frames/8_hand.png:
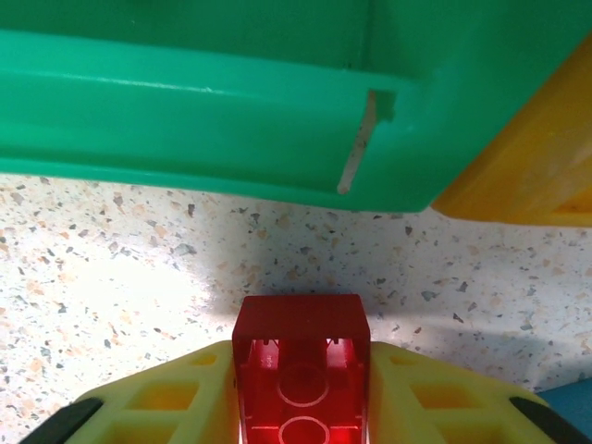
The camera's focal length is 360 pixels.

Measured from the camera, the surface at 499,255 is 10.1cm away.
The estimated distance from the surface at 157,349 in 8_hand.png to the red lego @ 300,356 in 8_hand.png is 5.3cm.
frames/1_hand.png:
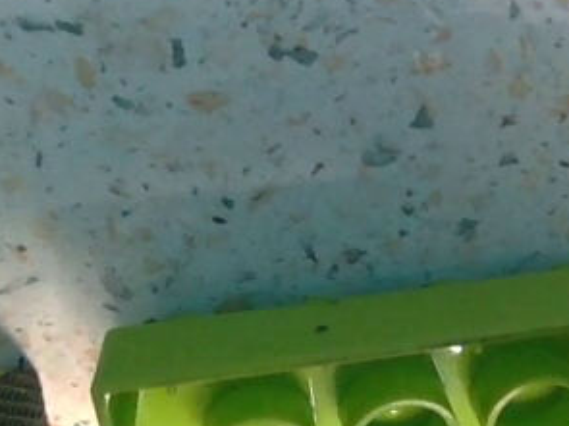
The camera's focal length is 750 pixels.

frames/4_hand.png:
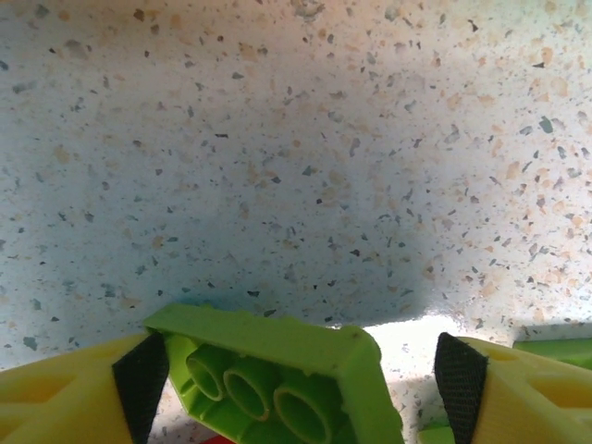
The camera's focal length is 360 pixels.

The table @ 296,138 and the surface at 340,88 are 1.7cm apart.
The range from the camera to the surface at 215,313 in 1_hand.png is 9.2cm.
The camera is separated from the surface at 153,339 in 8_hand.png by 11.2cm.
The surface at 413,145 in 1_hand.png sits 8.3cm from the camera.
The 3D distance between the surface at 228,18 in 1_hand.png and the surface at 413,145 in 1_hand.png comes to 2.5cm.
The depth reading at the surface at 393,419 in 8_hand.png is 6.8cm.
